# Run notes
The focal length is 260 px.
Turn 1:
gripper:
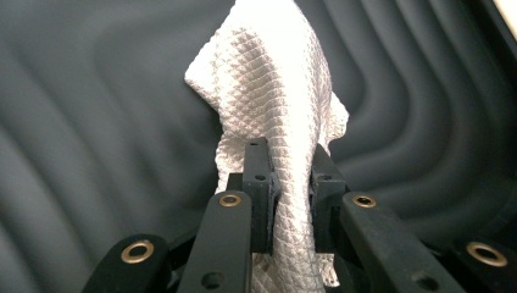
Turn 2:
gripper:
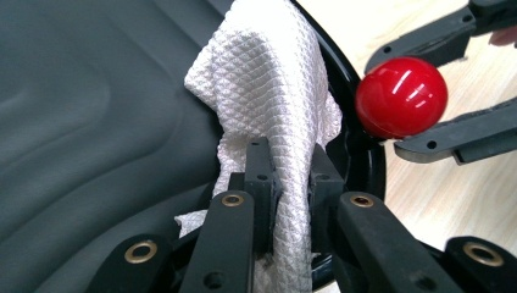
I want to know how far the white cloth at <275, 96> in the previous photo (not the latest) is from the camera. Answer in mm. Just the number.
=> 95
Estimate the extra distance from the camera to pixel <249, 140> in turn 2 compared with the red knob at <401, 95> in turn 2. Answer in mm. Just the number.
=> 24
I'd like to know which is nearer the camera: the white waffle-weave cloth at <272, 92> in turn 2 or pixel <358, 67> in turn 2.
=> white waffle-weave cloth at <272, 92> in turn 2
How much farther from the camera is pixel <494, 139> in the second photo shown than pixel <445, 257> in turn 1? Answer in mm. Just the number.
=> 31
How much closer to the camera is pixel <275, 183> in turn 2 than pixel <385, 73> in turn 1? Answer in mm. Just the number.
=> 75
